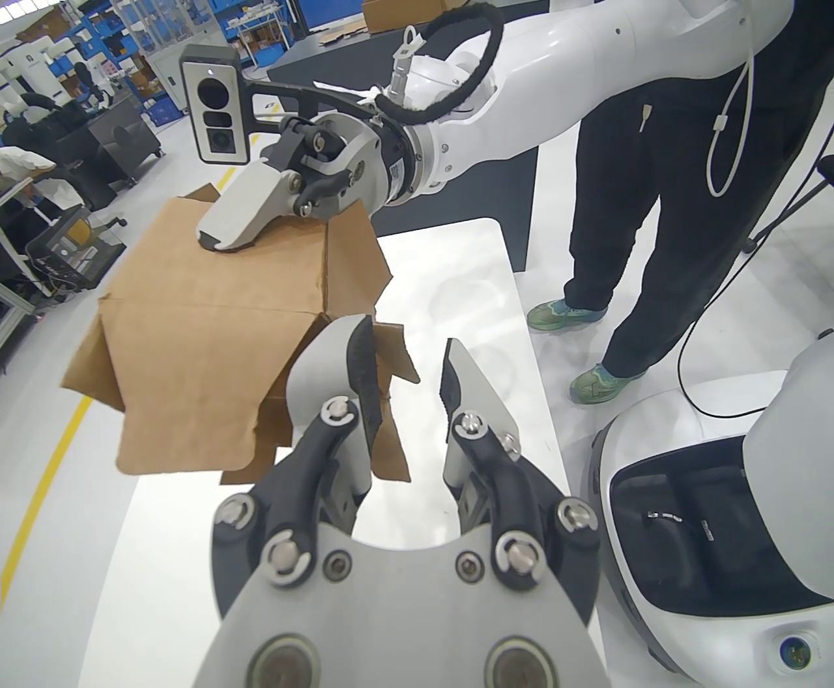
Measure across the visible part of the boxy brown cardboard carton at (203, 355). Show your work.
Physical size ≈ 13.3 cm
Opposite edges: (128, 474), (292, 217)
Size in pixels = √((292 − 128)² + (474 − 217)²) = 305 px
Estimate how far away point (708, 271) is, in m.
0.574
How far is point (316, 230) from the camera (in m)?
0.163
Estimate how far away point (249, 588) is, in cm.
5.3
